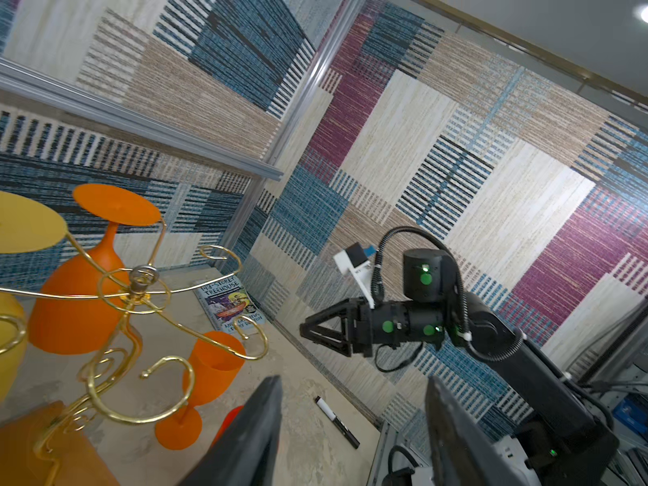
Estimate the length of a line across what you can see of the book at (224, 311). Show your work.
True span ≈ 12.9 cm
Opposite edges: (209, 320), (249, 298)
Span in pixels = √((249 - 209)² + (320 - 298)²) = 46 px
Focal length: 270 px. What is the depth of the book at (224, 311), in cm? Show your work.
Distance = focal length · true span / span in pixels = 270 · 12.9 / 46 = 75.7 cm
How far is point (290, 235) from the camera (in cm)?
88.4
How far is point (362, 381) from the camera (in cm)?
81.7
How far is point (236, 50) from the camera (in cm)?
59.6
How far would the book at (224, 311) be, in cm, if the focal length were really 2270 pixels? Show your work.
Distance = focal length · true span / span in pixels = 2270 · 12.9 / 46 = 636.6 cm
